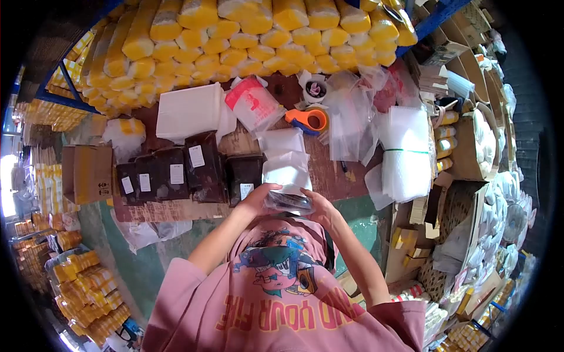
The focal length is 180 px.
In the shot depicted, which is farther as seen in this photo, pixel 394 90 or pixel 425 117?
pixel 394 90

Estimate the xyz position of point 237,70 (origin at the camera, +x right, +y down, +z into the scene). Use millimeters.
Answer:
(-139, -381, 582)

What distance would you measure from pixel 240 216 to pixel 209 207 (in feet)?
1.06

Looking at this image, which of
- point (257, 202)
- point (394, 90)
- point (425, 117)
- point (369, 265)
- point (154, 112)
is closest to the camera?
point (369, 265)

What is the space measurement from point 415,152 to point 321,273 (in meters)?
0.62

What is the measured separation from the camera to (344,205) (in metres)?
1.39

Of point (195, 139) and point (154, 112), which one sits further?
point (154, 112)

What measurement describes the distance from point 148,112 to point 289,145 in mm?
676

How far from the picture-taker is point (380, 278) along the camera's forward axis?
31.4 centimetres

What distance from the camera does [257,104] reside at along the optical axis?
63.7 cm

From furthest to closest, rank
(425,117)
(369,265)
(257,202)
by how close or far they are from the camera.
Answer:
(425,117), (257,202), (369,265)

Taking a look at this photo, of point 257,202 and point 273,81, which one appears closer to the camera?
point 257,202

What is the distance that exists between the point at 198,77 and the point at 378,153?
788 mm

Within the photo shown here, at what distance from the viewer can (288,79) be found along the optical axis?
68.8cm

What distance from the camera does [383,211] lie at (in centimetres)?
140.5

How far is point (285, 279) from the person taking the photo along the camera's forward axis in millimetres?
294

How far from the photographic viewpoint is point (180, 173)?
575 mm

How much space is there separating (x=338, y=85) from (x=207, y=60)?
0.51m

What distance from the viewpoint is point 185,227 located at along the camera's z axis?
4.317 feet

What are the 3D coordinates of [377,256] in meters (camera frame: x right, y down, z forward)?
(1.002, 0.808, 1.419)

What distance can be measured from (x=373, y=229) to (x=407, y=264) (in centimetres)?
59.6

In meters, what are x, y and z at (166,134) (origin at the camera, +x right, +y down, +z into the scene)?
(-0.433, -0.157, 0.617)

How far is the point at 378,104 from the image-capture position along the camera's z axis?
62.6 cm
